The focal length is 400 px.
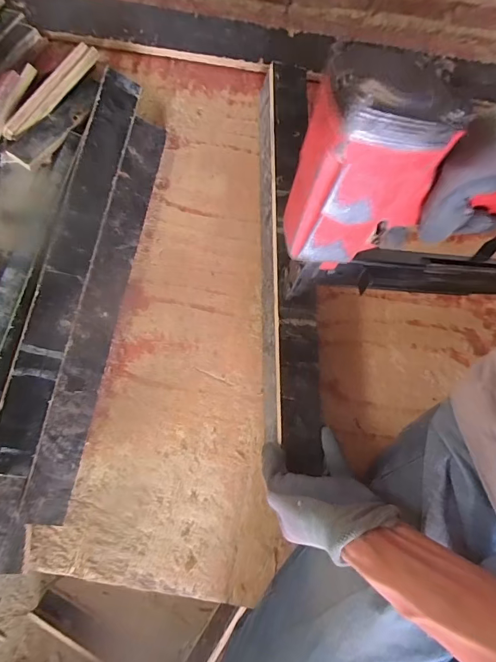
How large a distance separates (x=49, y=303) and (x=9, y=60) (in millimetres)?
366

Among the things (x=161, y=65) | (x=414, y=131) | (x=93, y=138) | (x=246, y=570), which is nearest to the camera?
(x=414, y=131)

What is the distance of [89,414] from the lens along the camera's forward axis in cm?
46.6

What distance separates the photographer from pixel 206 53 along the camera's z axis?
0.580 metres

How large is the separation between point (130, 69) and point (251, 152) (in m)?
0.223

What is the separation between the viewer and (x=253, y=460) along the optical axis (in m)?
0.470

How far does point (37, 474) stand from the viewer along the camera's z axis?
1.428 ft

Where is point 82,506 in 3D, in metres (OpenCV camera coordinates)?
(-0.187, 0.198, 0.453)

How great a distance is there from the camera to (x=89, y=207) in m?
0.485

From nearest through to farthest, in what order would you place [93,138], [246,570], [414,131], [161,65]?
1. [414,131]
2. [246,570]
3. [93,138]
4. [161,65]

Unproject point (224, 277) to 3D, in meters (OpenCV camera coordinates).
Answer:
(-0.030, -0.069, 0.517)

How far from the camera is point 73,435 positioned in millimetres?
454

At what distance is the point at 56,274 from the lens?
0.457 metres

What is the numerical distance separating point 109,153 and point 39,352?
260 mm

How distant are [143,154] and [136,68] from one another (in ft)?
0.531

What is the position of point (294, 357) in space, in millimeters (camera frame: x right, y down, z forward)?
(51, 29, 439)

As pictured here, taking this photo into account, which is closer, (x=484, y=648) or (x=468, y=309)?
(x=484, y=648)

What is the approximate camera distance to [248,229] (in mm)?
530

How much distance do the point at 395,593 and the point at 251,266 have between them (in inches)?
14.66

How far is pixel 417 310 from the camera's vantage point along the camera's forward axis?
0.516 metres

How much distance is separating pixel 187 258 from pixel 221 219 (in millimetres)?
69

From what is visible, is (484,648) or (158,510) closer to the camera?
(484,648)

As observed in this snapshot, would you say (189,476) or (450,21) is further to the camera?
(450,21)
